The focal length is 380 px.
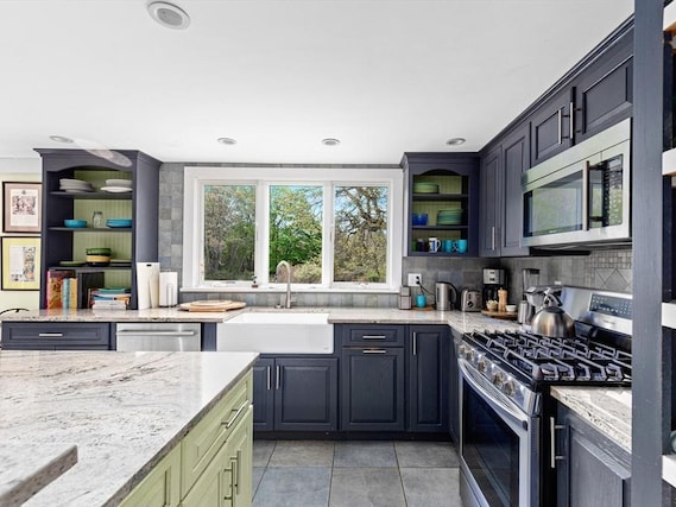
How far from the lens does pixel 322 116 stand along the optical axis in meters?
2.44

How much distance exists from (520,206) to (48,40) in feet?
8.34

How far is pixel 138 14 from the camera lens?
147 cm

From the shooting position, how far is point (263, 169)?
3.65 meters

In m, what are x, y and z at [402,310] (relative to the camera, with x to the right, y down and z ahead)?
(0.56, 0.50, 3.32)

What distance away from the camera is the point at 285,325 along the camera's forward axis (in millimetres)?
2883

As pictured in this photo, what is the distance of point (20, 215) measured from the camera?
3.71m

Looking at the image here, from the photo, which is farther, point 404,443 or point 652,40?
point 404,443

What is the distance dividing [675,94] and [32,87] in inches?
108

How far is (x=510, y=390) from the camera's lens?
1.44m

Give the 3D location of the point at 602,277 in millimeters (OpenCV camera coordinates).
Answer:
(1399, 125, 1979)

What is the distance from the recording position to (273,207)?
374 centimetres

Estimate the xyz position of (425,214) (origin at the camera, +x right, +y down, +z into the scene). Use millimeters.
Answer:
(795, -353, 3438)

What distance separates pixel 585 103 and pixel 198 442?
6.76 feet

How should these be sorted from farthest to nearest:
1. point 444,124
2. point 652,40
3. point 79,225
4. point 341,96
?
point 79,225
point 444,124
point 341,96
point 652,40

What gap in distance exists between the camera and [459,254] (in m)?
3.27

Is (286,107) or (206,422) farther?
(286,107)

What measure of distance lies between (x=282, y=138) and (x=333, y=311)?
4.81 feet

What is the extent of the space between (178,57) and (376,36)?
898mm

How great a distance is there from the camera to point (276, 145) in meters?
3.07

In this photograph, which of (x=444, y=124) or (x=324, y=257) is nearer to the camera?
(x=444, y=124)

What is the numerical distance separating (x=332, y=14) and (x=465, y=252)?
232 cm

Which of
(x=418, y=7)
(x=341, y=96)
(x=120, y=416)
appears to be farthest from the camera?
(x=341, y=96)
